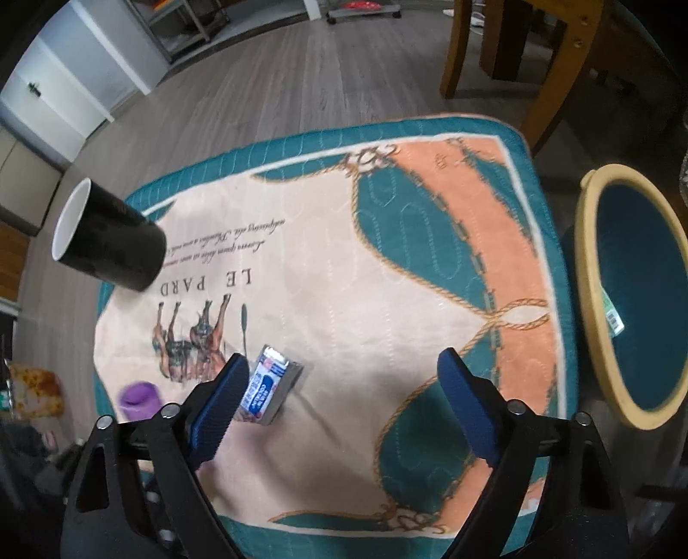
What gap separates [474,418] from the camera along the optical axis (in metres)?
0.076

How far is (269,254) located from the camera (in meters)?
0.206

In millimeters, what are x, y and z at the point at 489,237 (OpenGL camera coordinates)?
(108, 35, -175)

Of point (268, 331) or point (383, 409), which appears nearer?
point (383, 409)

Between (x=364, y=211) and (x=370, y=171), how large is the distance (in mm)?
39

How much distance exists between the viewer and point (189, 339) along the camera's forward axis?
20.0cm

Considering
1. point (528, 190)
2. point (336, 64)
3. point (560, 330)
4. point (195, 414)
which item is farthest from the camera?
point (336, 64)

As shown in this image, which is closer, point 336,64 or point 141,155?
point 336,64

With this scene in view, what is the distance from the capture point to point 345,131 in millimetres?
222

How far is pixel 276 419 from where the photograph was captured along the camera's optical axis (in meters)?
0.170

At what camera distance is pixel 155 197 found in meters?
0.251

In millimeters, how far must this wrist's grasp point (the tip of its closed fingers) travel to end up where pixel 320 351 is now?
54

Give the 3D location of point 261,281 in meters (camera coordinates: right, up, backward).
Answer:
(-0.066, 0.002, -0.202)

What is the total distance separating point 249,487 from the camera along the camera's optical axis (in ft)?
0.511

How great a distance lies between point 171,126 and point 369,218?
3.337 ft

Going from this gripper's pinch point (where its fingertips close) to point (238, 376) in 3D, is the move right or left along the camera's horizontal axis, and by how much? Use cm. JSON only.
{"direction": "left", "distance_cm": 4.7}

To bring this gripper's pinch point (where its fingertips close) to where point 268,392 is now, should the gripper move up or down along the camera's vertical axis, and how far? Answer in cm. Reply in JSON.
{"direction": "down", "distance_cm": 3.8}

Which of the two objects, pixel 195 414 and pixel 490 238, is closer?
pixel 195 414

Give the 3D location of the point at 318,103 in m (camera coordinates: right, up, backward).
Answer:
(-0.068, 0.472, -0.574)

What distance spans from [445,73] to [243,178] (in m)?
0.582

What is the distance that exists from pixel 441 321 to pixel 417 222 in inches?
2.97

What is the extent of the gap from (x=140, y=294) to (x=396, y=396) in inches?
10.59

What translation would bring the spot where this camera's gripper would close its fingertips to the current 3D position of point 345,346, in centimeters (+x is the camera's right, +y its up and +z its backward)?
(-0.1, -0.6, -4.8)

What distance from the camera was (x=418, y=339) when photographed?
6.65 inches

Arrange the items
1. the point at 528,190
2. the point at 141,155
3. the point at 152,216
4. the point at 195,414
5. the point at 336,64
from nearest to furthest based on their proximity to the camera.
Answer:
the point at 195,414 → the point at 528,190 → the point at 152,216 → the point at 336,64 → the point at 141,155

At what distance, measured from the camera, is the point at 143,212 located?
251 millimetres

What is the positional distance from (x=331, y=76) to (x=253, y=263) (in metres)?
0.721
